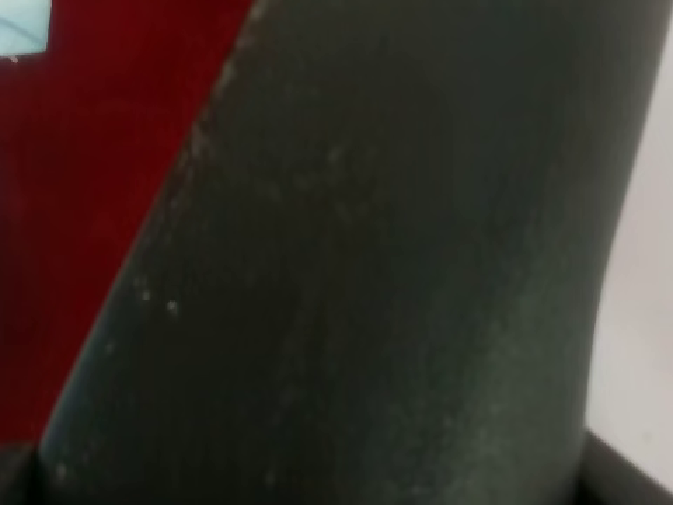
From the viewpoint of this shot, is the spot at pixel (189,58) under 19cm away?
nope
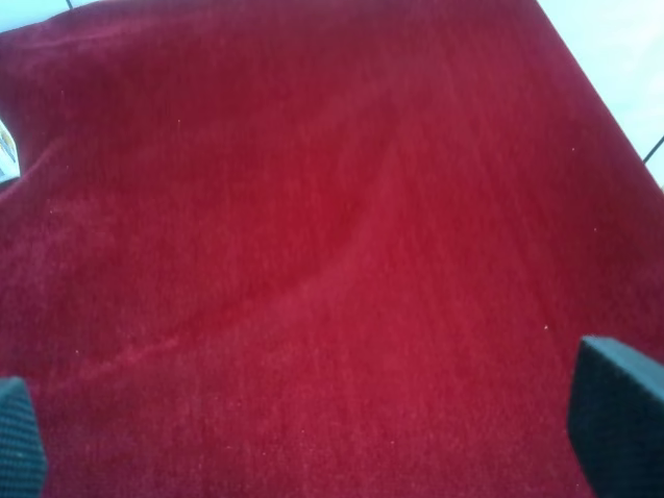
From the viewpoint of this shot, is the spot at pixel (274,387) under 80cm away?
yep
